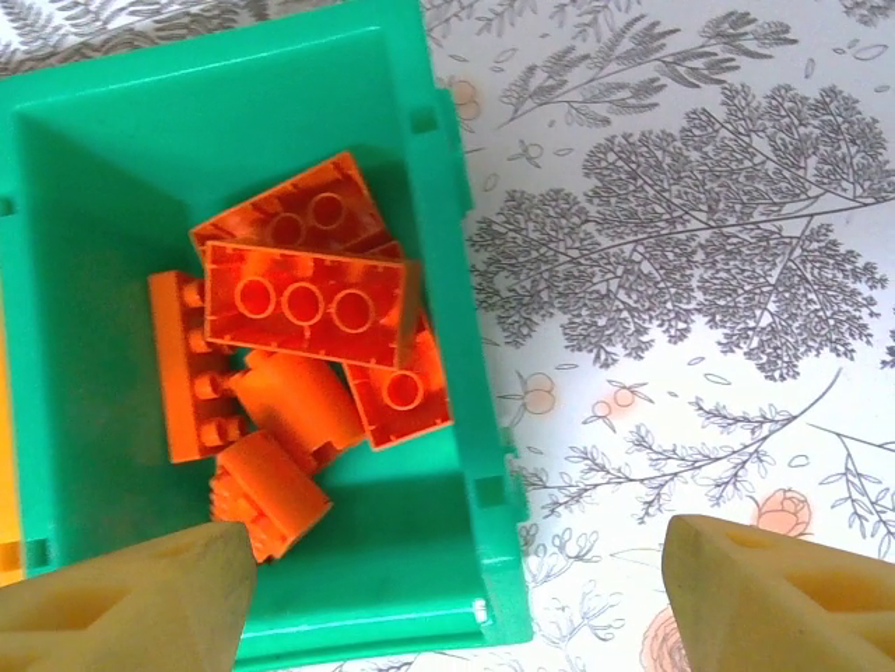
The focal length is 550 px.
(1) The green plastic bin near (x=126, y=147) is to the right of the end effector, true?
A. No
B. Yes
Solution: A. No
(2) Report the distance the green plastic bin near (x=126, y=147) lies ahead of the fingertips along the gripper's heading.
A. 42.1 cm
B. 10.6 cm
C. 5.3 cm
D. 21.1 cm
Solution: B. 10.6 cm
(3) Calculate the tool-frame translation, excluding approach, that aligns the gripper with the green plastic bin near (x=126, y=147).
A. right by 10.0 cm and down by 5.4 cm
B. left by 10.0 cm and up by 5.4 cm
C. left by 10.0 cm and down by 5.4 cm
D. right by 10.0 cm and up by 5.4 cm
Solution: B. left by 10.0 cm and up by 5.4 cm
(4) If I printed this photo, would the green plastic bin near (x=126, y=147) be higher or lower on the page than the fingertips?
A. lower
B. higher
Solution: B. higher
